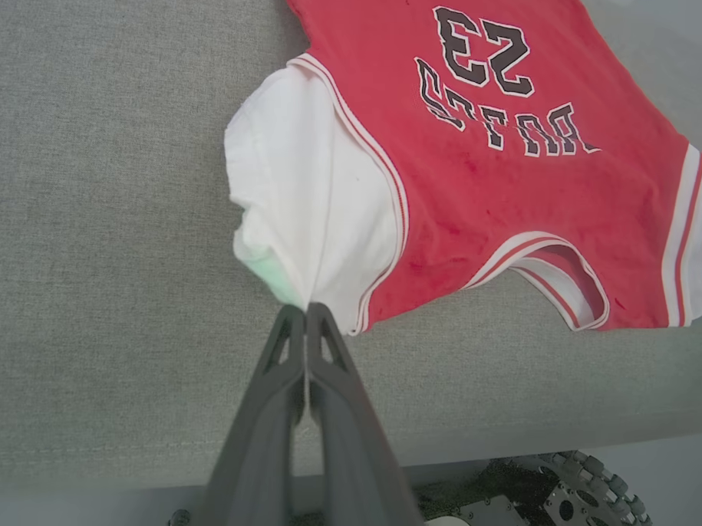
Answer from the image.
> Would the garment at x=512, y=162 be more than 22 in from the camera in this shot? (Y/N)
N
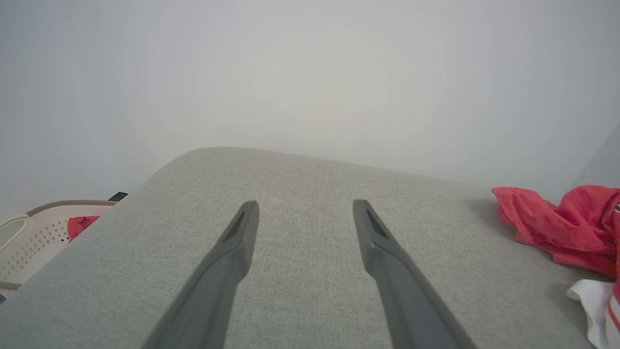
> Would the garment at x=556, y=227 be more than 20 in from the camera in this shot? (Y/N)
N
